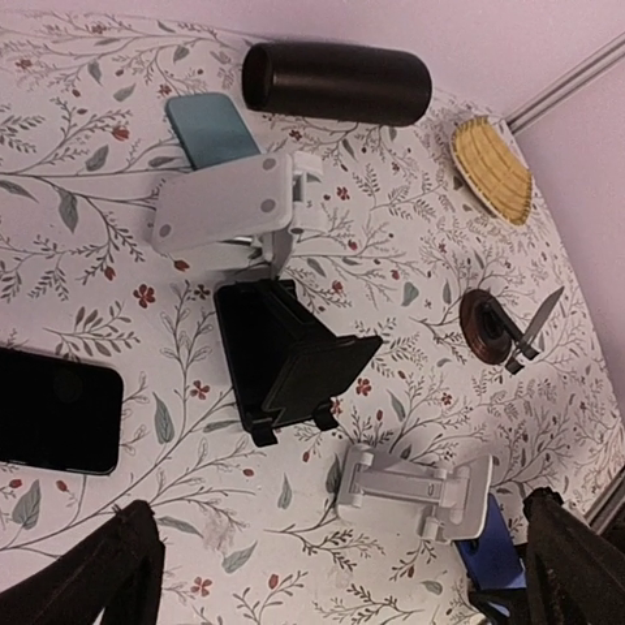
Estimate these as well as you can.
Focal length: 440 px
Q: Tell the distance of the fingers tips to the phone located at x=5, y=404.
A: About 24 cm from the phone located at x=5, y=404.
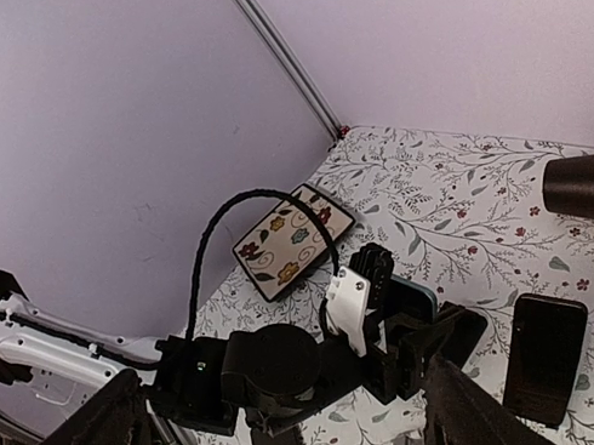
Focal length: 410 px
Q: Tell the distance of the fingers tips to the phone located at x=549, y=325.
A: About 32 cm from the phone located at x=549, y=325.
